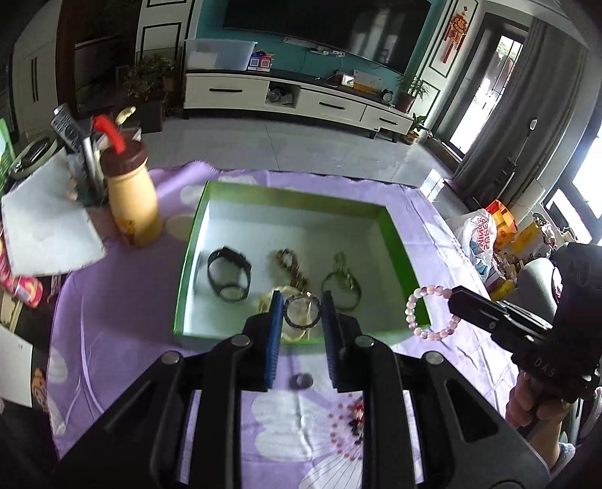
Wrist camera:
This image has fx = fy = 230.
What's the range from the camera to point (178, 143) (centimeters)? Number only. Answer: 121.8
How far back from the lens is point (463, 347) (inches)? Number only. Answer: 11.8
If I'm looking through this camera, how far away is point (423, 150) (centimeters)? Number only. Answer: 239.2
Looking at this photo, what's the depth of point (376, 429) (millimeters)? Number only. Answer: 40
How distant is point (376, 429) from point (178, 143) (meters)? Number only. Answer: 1.552
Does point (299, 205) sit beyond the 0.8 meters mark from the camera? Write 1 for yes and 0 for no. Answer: 0
